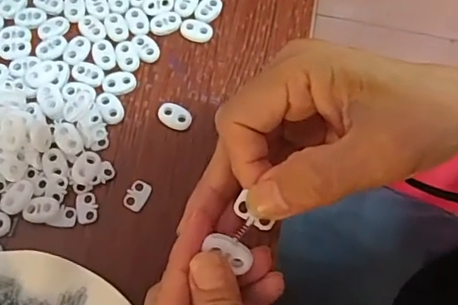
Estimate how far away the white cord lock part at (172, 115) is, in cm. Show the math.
Opposite edges: (157, 117), (192, 117)
True size ~ 2.3 cm
Apparent size = 192 - 157 = 35 px
Focal length ~ 520 px
Depth = focal length * true size / apparent size = 520 * 2.3 / 35 = 34.2 cm
